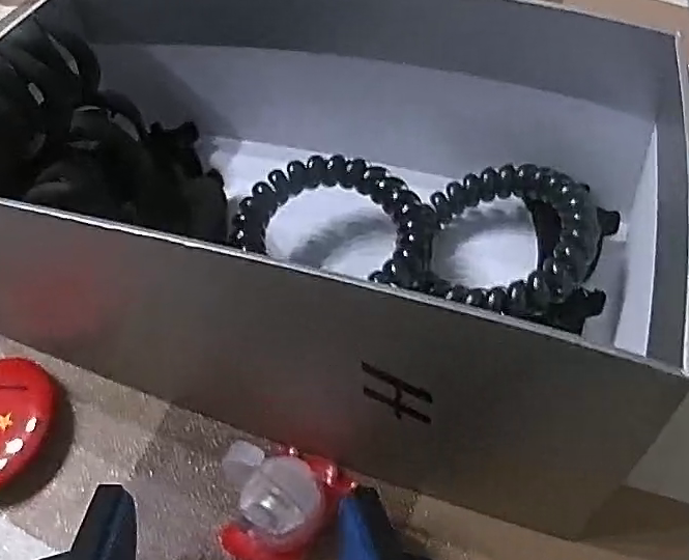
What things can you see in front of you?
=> An open box, black coiled hair ties, black clips, red items, a clear plastic piece
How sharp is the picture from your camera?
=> Somewhat soft and grainy
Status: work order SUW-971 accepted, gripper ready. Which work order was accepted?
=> SUW-971
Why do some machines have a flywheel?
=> A flywheel stores rotational energy and helps keep the machine's speed steady.
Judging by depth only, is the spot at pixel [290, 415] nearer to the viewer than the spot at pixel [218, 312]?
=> no
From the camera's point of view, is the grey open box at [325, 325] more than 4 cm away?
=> yes
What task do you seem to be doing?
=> I seem to be sorting small items, perhaps picking up the red and clear one below my view to put it away.
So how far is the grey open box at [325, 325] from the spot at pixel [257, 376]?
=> ~2.9 cm
